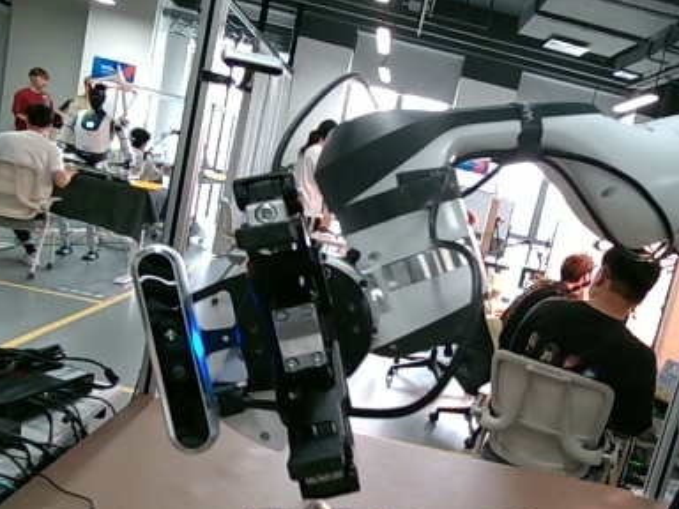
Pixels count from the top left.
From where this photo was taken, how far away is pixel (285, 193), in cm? Somewhere near 39.7cm.
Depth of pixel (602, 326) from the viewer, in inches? Around 87.4in.
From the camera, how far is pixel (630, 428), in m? The depth is 2.204m.
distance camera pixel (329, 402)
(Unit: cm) Estimated at 36.9cm.
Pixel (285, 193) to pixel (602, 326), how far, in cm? Close to 205.9cm.
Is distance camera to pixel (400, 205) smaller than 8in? No
